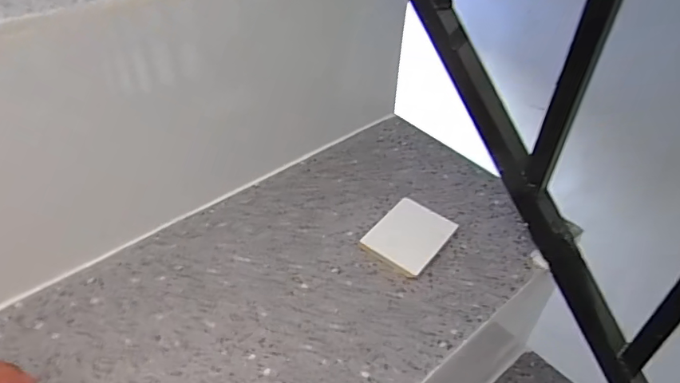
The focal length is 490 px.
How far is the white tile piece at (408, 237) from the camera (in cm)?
49.6
